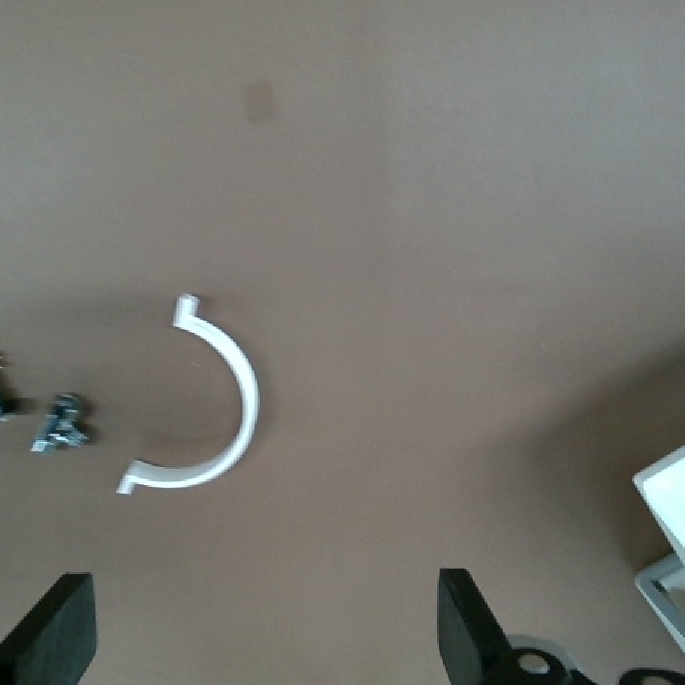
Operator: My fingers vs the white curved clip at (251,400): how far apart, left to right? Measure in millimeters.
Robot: left: 39 mm
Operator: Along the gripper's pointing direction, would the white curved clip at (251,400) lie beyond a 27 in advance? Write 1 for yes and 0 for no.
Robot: 0
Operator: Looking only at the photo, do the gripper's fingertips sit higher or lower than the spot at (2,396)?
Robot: lower
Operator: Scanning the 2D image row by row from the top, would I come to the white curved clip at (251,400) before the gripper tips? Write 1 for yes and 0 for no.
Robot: 1
